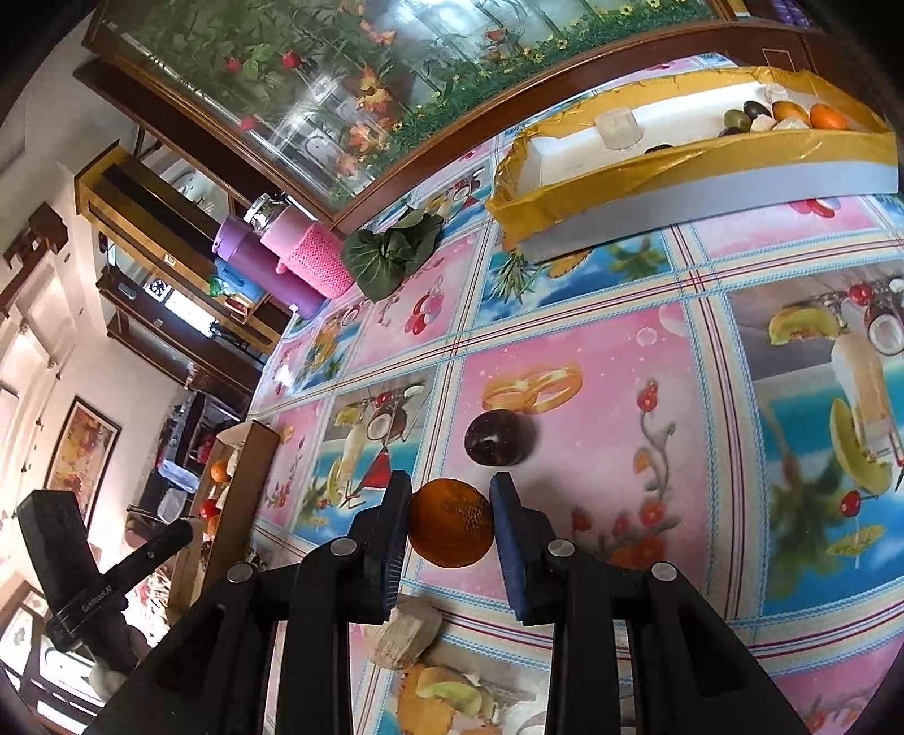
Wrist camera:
Q: What distance is the flask from the camera at, in metres?
A: 0.421
Q: Which is at a greater distance from the camera, the orange or the table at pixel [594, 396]?
A: table
Q: How wide does the plum measure, in metres?
A: 0.032
Q: How far does the plum lie from the point of view of this shot, in metres?
A: 0.139
Q: How far away does the white box sit from the point where this was shot, in metres?
A: 0.115
